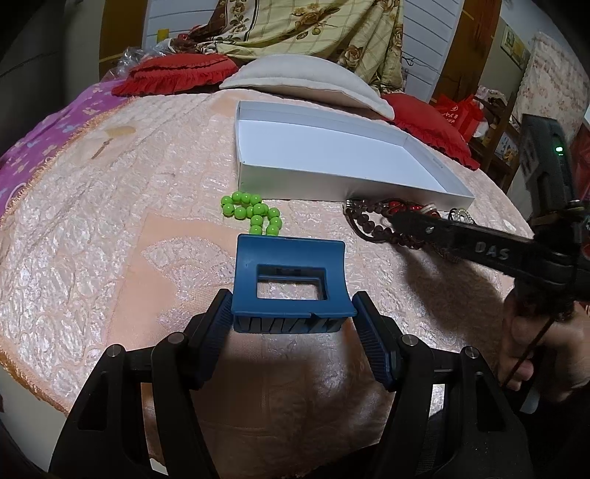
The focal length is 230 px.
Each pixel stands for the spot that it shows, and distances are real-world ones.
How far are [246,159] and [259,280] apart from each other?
152 millimetres

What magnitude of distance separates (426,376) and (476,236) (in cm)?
8.0

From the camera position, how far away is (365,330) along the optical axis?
9.0 cm

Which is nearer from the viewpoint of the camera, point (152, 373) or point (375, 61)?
point (152, 373)

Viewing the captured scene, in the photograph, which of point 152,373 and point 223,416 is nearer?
point 152,373

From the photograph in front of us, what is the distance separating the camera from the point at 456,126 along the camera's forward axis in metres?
0.893

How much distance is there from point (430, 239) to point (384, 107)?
49.2 cm

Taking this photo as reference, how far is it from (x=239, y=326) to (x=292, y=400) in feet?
0.156

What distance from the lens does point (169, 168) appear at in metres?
0.195

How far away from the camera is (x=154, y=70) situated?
35.8 centimetres

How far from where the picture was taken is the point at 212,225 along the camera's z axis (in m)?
0.161

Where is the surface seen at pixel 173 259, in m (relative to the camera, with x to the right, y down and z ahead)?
(-0.077, 0.012, 0.133)

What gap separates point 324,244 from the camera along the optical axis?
0.129 metres

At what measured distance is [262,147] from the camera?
10.08 inches

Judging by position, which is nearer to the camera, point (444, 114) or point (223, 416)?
point (223, 416)

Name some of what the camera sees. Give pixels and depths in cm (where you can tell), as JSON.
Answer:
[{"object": "white pillow", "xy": [305, 80], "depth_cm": 43.6}, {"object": "peach bed cover", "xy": [110, 221], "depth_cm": 13.7}, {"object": "green bead bracelet", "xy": [253, 213]}]

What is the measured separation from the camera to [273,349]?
110 mm

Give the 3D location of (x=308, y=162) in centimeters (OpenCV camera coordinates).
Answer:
(1.9, -9.1, 25.2)
